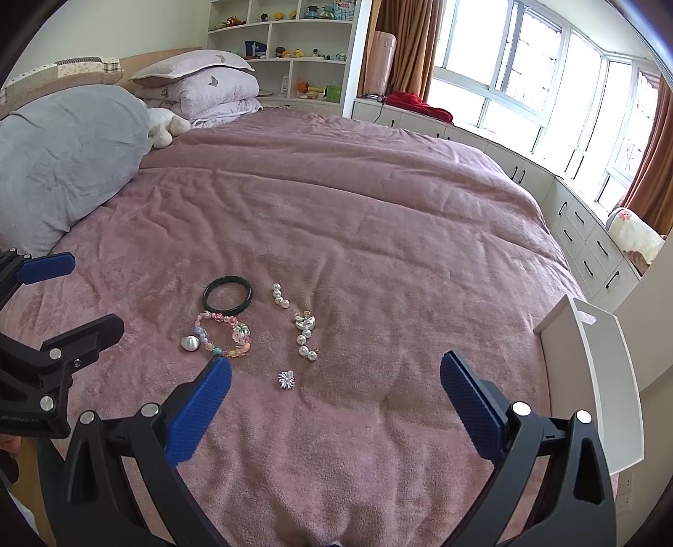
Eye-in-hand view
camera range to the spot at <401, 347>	31.5 centimeters
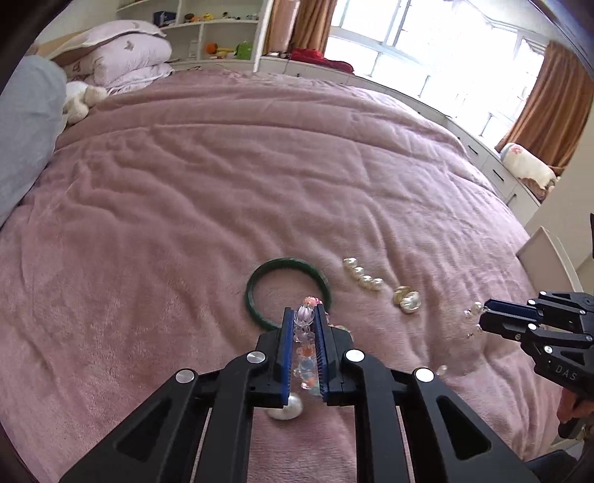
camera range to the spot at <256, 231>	23.5 centimeters
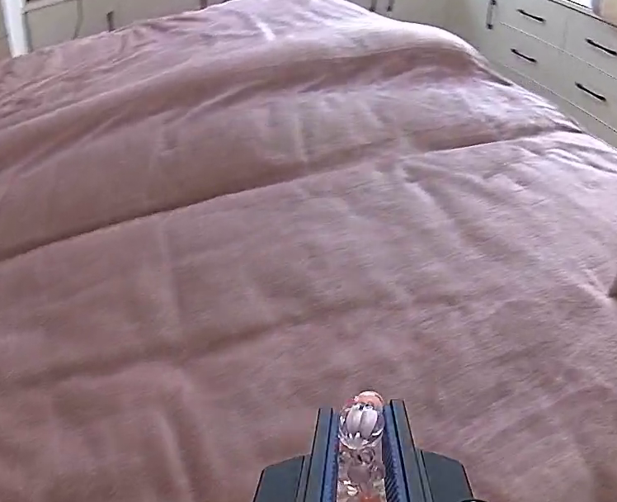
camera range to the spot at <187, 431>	32.0 centimeters
